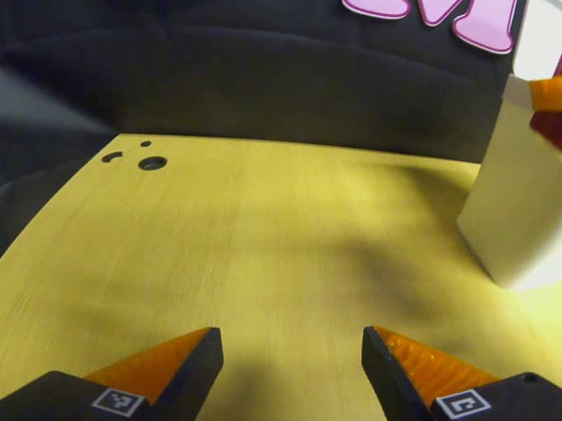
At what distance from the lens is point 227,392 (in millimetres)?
214

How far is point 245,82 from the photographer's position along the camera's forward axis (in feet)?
1.549

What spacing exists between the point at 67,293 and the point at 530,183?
0.562m

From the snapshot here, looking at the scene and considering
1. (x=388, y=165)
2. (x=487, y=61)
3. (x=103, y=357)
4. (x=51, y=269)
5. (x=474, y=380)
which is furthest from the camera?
(x=388, y=165)

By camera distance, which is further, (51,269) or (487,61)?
(487,61)

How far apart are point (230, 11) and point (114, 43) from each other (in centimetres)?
20.5

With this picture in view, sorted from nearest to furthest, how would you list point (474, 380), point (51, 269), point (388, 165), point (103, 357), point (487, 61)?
point (474, 380) → point (103, 357) → point (51, 269) → point (487, 61) → point (388, 165)

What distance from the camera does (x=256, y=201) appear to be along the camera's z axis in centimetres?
45.2

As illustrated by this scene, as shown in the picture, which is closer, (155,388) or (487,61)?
(155,388)

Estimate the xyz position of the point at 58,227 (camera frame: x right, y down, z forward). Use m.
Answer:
(-0.316, 0.030, 0.344)

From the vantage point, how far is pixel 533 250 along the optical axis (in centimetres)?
27.7

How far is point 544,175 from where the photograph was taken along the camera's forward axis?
0.811 ft

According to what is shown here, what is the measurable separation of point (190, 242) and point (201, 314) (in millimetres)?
115

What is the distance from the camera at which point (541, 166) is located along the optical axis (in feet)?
0.822

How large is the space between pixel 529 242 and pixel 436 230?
6.64 inches

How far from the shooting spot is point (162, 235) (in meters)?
0.367

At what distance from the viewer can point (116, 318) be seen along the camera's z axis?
10.10 inches

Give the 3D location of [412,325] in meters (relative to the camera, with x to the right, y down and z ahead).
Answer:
(0.143, 0.145, 0.287)

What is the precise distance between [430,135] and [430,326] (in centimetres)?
44.7

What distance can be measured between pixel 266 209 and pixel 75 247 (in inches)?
10.86

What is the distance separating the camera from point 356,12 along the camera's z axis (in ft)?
1.220

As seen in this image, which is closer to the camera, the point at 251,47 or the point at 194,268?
the point at 194,268

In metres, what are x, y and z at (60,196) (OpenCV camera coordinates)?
(-0.362, -0.022, 0.399)
